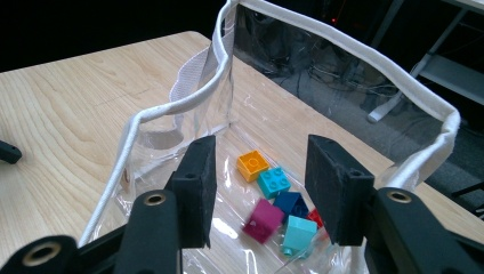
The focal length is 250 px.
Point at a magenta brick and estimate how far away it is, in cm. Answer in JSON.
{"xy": [264, 219], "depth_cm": 26.8}
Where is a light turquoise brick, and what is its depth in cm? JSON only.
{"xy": [298, 234], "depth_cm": 26.4}
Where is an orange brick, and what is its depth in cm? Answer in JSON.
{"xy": [253, 166], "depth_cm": 32.6}
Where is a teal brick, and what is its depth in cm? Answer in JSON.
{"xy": [273, 183], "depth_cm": 31.5}
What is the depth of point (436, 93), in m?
1.775
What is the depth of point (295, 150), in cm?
38.8
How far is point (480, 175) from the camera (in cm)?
141.0
